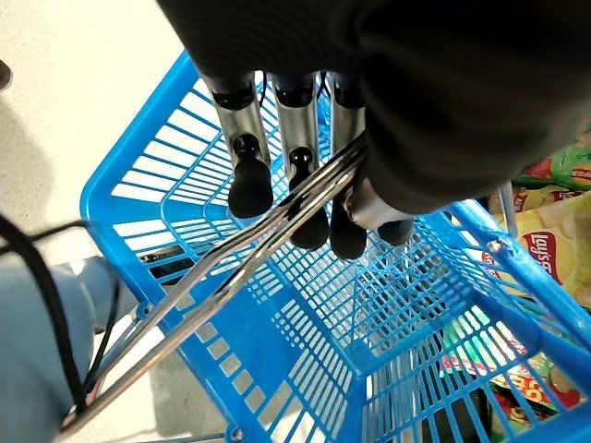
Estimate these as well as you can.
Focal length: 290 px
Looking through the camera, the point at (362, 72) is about 6.3 centimeters away.
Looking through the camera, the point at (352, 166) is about 10.0 centimeters away.
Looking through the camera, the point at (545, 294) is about 17.1 centimeters away.
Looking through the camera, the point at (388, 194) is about 8.2 centimeters away.
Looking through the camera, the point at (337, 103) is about 10.8 centimeters away.
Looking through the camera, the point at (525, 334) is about 27.0 centimeters away.
